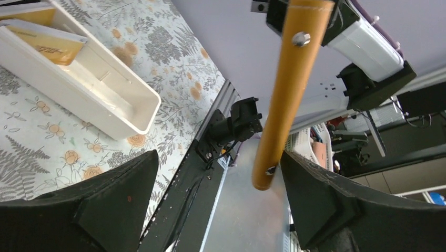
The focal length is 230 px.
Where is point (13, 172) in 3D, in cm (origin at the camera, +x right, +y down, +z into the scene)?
(-23.7, 5.0, 25.2)

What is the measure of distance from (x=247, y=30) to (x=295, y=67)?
723 mm

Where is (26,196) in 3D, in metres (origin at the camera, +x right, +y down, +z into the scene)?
(-0.224, 0.078, 0.254)

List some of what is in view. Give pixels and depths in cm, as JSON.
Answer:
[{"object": "snap stud", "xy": [300, 37], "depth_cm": 9.5}]

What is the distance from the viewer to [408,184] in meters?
3.797

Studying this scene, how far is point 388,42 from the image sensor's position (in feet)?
1.278

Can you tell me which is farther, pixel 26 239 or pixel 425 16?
pixel 425 16

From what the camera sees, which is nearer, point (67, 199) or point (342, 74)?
point (67, 199)

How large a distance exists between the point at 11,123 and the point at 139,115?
17.4cm

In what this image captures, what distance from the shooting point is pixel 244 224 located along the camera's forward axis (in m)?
0.584

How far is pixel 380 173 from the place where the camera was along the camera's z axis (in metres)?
4.242

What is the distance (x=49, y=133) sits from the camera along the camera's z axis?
0.971 feet

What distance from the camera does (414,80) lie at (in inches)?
27.75

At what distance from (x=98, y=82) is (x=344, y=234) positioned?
1.357ft

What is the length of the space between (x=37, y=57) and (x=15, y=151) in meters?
0.114

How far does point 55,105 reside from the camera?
0.315 m

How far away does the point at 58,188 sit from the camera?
28.1 centimetres
